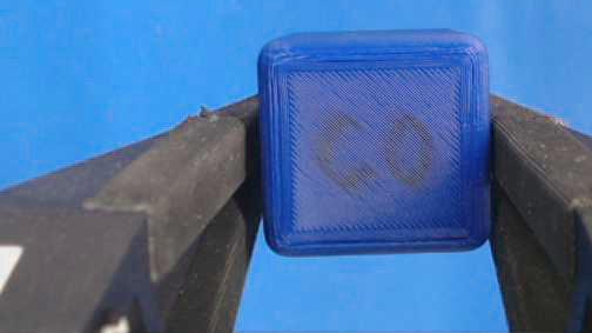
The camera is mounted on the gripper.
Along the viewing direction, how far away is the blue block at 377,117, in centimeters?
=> approx. 13 cm
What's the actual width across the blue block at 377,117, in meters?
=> approx. 0.04 m
